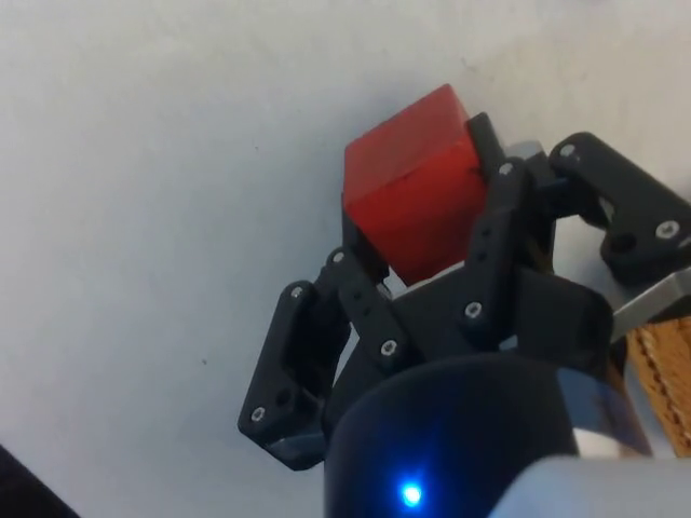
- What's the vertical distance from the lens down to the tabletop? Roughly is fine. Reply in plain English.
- The camera is at 31 centimeters.
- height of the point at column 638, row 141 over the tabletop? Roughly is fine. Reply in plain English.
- Its height is 0 centimeters.
